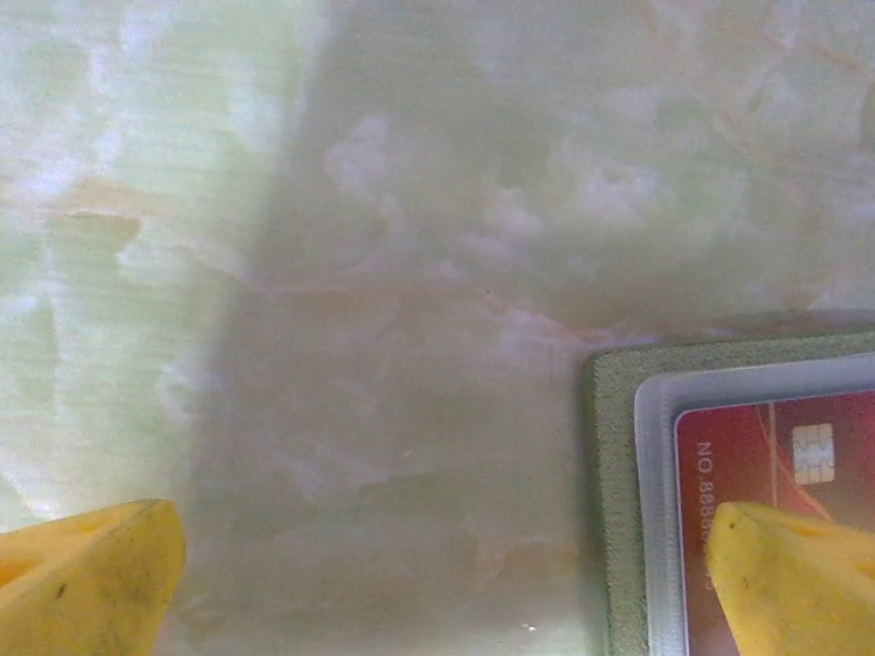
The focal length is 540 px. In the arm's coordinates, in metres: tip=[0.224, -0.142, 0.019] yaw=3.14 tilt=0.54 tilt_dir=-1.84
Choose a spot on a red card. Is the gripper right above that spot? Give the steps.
Red card: at (800, 457)
Going straight down, the gripper lands at: (437, 483)
Error right in the image ≈ 0.065 m
Error up in the image ≈ 0.006 m
Image right, in the arm's axes = (cos(yaw), sin(yaw)) = (cos(3.14), sin(3.14)) = (-1.000, 0.002)
Image up, in the arm's axes = (-sin(yaw), cos(yaw)) = (-0.002, -1.000)
Move = error right × image right + error up × image up = 0.065 × (-1.000, 0.002) + 0.006 × (-0.002, -1.000) = (-0.065, -0.006) m
Goal = tip + move = (0.224, -0.142) + (-0.065, -0.006) = (0.159, -0.148) m
Distance to move = √((-0.065)² + (-0.006)²) = 0.065 m
Lined up (within 0.02 m)? 0.065 ≥ 0.02, so no
